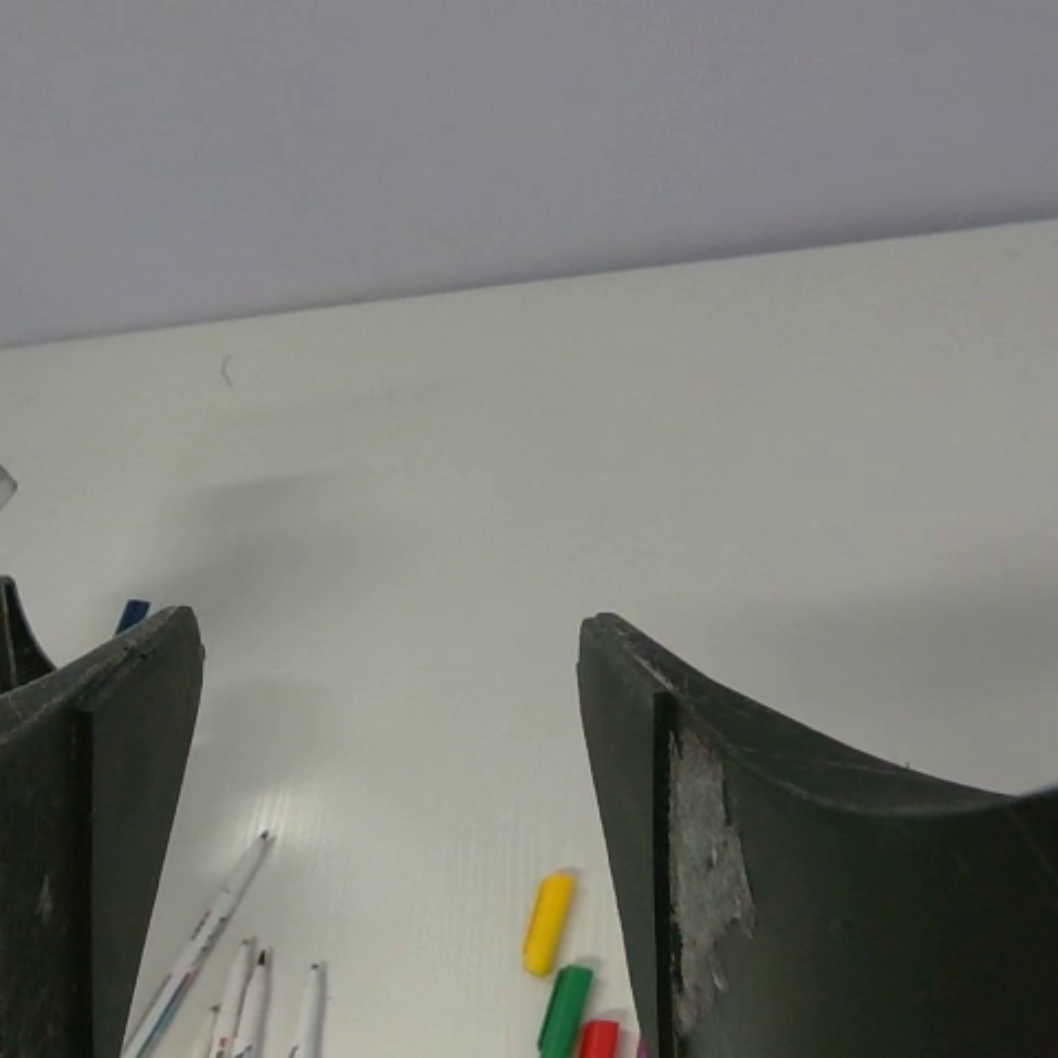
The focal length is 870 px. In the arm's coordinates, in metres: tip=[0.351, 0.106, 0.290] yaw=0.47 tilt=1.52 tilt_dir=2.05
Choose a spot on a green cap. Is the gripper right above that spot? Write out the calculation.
Green cap: pixel (567, 1008)
Going straight down, the gripper lands at: (592, 942)
Offset right in the picture ≈ -0.012 m
Offset up in the picture ≈ -0.025 m
Picture right, in the arm's axes = (cos(yaw), sin(yaw)) = (cos(0.47), sin(0.47)) = (0.892, 0.453)
Picture up, in the arm's axes = (-sin(yaw), cos(yaw)) = (-0.453, 0.892)
Move = offset right × picture right + offset up × picture up = -0.012 × (0.892, 0.453) + (-0.025) × (-0.453, 0.892) = (0.001, -0.028) m
Goal = tip + move = (0.351, 0.106) + (0.001, -0.028) = (0.352, 0.078) m
Distance to move = √(0.001² + (-0.028)²) = 0.028 m
Lined up (within 0.02 m)? 0.028 ≥ 0.02, so no
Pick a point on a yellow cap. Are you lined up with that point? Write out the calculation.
Yellow cap: pixel (549, 918)
Going straight down, the gripper lands at: (592, 942)
Offset right in the picture ≈ -0.016 m
Offset up in the picture ≈ 0.009 m
Picture right, in the arm's axes = (cos(yaw), sin(yaw)) = (cos(0.47), sin(0.47)) = (0.892, 0.453)
Picture up, in the arm's axes = (-sin(yaw), cos(yaw)) = (-0.453, 0.892)
Move = offset right × picture right + offset up × picture up = -0.016 × (0.892, 0.453) + 0.009 × (-0.453, 0.892) = (-0.018, 0.001) m
Goal = tip + move = (0.351, 0.106) + (-0.018, 0.001) = (0.333, 0.107) m
Distance to move = √((-0.018)² + 0.001²) = 0.018 m
Lined up (within 0.02 m)? 0.018 < 0.02, so yes
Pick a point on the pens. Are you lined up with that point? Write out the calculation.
Pens: pixel (201, 942)
Going straight down, the gripper lands at: (592, 942)
Offset right in the picture ≈ -0.180 m
Offset up in the picture ≈ 0.007 m
Picture right, in the arm's axes = (cos(yaw), sin(yaw)) = (cos(0.47), sin(0.47)) = (0.892, 0.453)
Picture up, in the arm's axes = (-sin(yaw), cos(yaw)) = (-0.453, 0.892)
Move = offset right × picture right + offset up × picture up = -0.180 × (0.892, 0.453) + 0.007 × (-0.453, 0.892) = (-0.164, -0.075) m
Goal = tip + move = (0.351, 0.106) + (-0.164, -0.075) = (0.187, 0.031) m
Distance to move = √((-0.164)² + (-0.075)²) = 0.180 m
Lined up (within 0.02 m)? 0.180 ≥ 0.02, so no
